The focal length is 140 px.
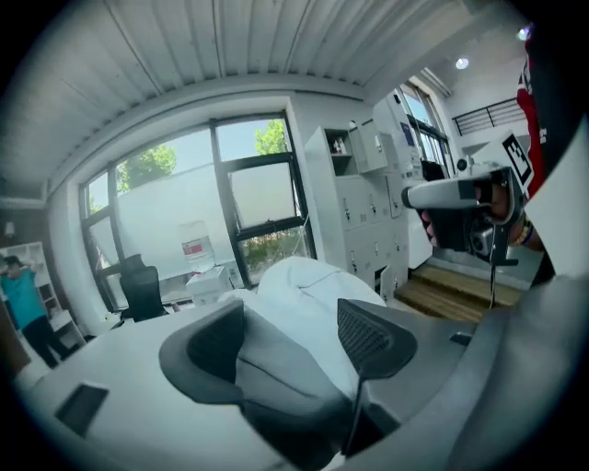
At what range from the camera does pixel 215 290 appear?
43.07 inches

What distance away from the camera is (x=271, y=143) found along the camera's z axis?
70.17 inches

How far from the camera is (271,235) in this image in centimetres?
192.4

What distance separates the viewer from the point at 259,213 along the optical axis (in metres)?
1.91

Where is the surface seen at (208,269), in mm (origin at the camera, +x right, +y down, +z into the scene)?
(-814, 329, 1155)

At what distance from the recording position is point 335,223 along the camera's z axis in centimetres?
130.3

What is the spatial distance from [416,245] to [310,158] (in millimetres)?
1724

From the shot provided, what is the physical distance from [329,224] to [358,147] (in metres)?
0.83

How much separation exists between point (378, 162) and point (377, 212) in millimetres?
507

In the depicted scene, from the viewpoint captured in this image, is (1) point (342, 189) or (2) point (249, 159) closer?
(1) point (342, 189)

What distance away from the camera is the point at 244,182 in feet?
5.79

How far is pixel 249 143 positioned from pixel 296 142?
2.163ft

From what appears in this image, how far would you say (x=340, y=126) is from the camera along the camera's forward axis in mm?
1672

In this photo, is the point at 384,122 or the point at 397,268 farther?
the point at 384,122

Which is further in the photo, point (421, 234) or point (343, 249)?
point (421, 234)

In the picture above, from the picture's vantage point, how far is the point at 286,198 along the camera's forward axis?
78.30 inches

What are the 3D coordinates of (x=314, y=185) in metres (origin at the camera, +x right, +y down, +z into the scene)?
(0.203, -0.558, 1.524)

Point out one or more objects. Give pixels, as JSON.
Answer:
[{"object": "garment", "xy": [304, 295]}]
